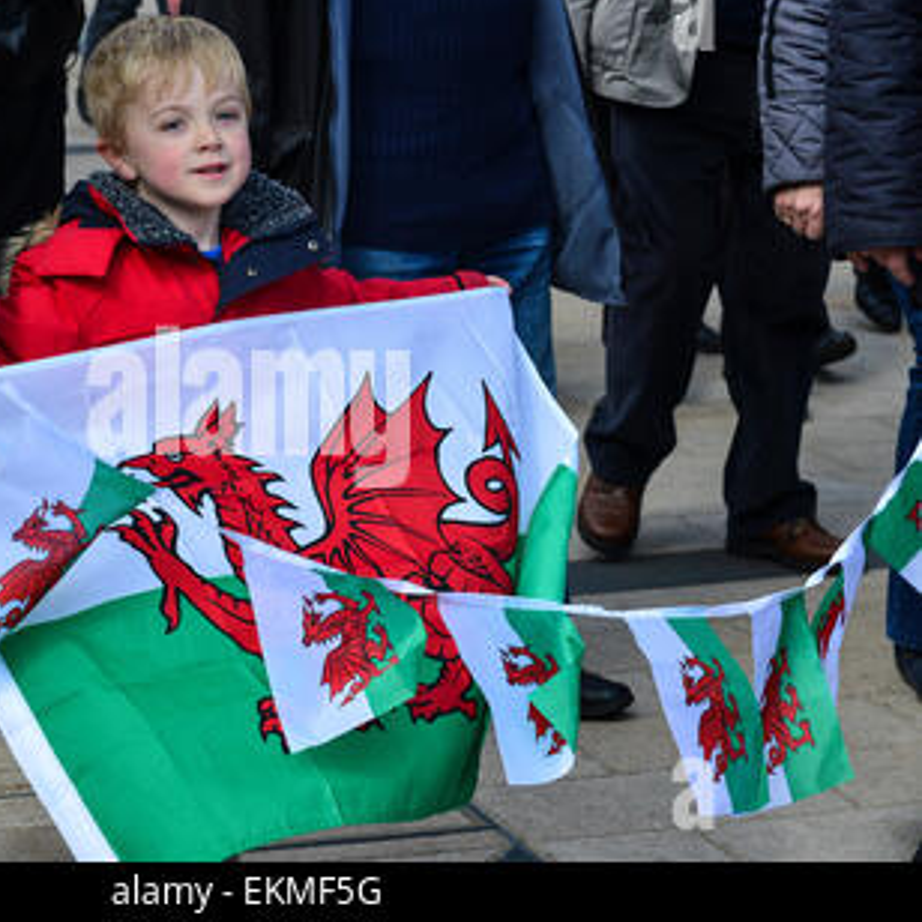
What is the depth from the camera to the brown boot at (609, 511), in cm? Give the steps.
Edge pixels: (608, 482), (608, 560)
Physical span parallel to the image plane ≈ 21.2 cm
Span in the image = 560 − 482 = 78 px
Focal length ≈ 4670 px
Depth = focal length × physical span / span in the image = 4670 × 21.2 / 78 = 1269.3 cm
